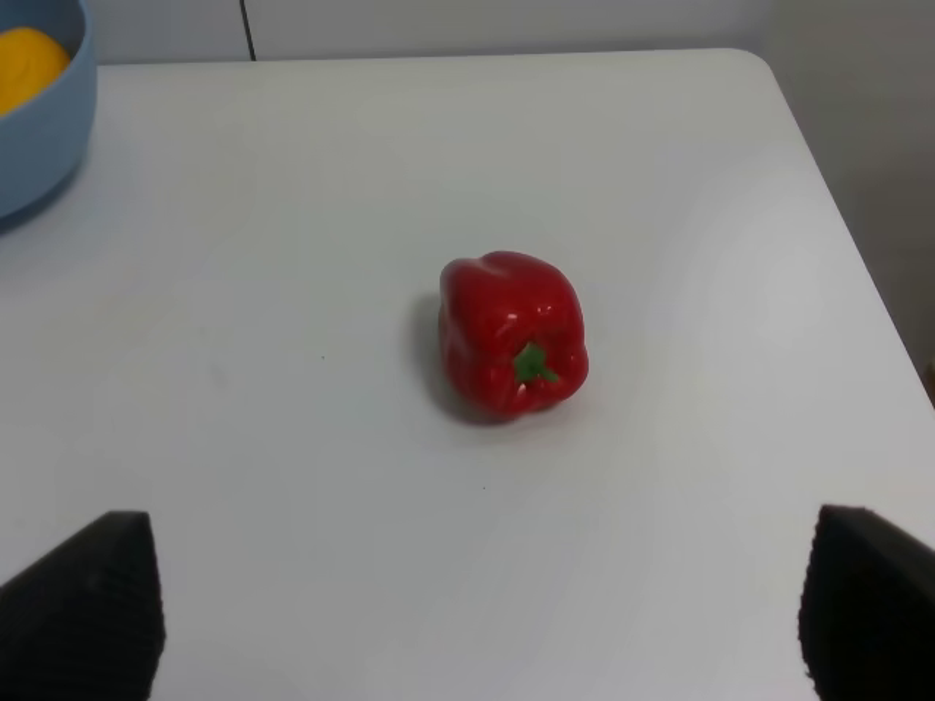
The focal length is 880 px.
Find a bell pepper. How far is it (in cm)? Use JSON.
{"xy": [512, 333], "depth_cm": 41.8}
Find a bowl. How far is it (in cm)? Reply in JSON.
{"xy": [38, 124], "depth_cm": 47.8}
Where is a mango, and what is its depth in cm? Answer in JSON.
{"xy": [27, 62], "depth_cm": 52.6}
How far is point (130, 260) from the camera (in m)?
0.532
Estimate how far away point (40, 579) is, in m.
0.095
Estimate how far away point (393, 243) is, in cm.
54.4
